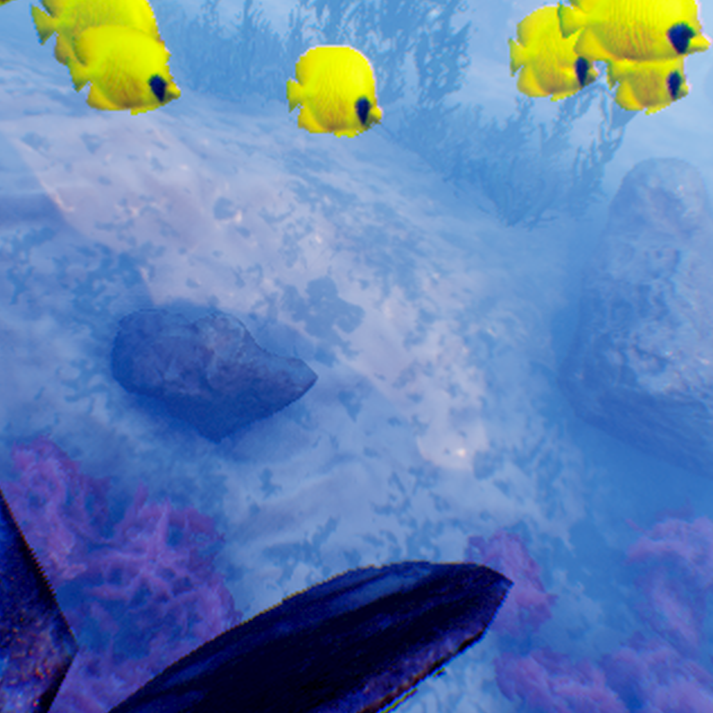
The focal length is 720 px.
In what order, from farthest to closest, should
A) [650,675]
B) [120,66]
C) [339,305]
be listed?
[339,305] > [650,675] > [120,66]

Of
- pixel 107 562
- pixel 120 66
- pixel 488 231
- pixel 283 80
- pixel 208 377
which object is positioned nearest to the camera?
pixel 120 66

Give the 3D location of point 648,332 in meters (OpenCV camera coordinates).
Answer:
(4.63, -0.43, 12.10)

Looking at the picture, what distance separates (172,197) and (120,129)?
5.27ft

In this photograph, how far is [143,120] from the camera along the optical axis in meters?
11.8

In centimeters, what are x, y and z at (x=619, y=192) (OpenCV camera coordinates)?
(539, -345, 1534)

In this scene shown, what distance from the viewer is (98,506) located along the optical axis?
8.44 meters

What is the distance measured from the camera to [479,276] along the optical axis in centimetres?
1350

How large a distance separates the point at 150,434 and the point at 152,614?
2.31 metres

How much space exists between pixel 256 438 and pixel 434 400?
9.99 ft

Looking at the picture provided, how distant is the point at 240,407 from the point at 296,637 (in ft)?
21.8

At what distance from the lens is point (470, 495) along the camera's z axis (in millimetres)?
11143

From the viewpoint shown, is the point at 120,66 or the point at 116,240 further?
the point at 116,240

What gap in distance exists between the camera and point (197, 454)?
959 centimetres

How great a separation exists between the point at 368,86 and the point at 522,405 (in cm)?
925

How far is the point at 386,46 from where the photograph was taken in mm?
24040

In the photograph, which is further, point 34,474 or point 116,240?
point 116,240

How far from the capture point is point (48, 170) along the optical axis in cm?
1021

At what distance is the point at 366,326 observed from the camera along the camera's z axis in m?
11.8

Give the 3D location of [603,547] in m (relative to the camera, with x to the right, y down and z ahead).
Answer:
(3.71, 2.86, 11.70)

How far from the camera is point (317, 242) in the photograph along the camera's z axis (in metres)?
12.2

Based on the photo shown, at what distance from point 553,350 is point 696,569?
4.05m

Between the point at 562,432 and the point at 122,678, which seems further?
the point at 562,432
